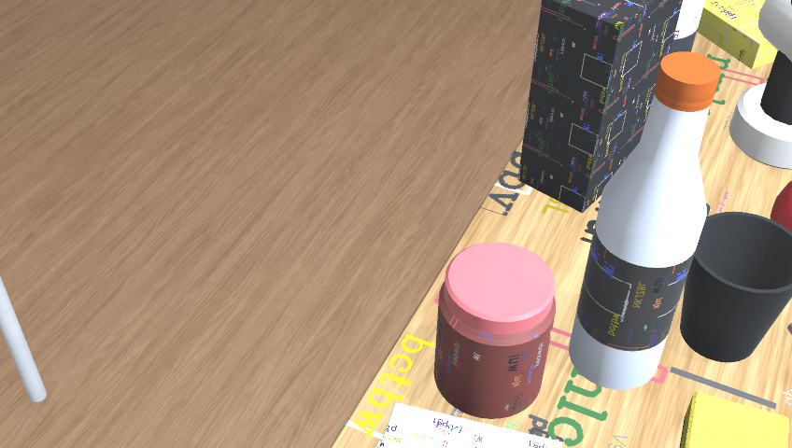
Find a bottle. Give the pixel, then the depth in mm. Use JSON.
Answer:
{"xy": [646, 233], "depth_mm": 520}

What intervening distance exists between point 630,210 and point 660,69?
8.3cm

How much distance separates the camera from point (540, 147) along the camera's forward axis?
2.399 feet

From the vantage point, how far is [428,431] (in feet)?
1.832

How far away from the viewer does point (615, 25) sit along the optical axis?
625 mm

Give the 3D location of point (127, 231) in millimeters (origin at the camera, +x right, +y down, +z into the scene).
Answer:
(-538, 14, 1871)

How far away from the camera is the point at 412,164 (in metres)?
2.036

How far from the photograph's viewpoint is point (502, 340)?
0.540 m

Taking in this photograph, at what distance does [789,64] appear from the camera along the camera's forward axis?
2.436 ft

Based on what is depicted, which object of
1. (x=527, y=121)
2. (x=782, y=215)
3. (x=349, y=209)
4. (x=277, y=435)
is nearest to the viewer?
(x=782, y=215)

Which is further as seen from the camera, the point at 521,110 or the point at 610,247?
the point at 521,110

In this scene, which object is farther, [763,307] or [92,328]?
[92,328]

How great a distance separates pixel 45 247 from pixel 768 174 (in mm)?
1456

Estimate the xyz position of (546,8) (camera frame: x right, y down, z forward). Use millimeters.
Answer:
(106, -151, 656)

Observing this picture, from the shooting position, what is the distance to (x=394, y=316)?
1714 mm

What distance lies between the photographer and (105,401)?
156.7cm

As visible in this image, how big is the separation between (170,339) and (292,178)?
1.583 feet

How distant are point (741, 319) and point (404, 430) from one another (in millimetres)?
225
